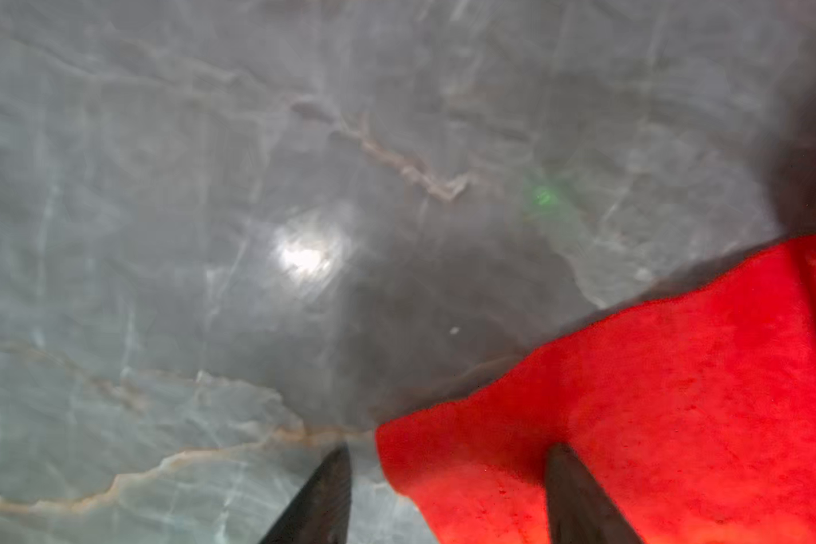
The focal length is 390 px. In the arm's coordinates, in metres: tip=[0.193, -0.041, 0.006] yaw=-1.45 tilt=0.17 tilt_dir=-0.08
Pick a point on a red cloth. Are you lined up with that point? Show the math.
Red cloth: pixel (776, 412)
Going straight down, the gripper lands at: (446, 479)
Offset right in the picture ≈ 0.076 m
Offset up in the picture ≈ 0.019 m
Picture right, in the arm's axes = (cos(yaw), sin(yaw)) = (cos(-1.45), sin(-1.45)) = (0.121, -0.993)
Picture up, in the arm's axes = (-sin(yaw), cos(yaw)) = (0.993, 0.121)
Move = offset right × picture right + offset up × picture up = 0.076 × (0.121, -0.993) + 0.019 × (0.993, 0.121) = (0.028, -0.073) m
Target = tip + move = (0.193, -0.041) + (0.028, -0.073) = (0.221, -0.114) m
Length of the move = √(0.028² + (-0.073)²) = 0.078 m
Lined up (within 0.02 m)? 0.078 ≥ 0.02, so no
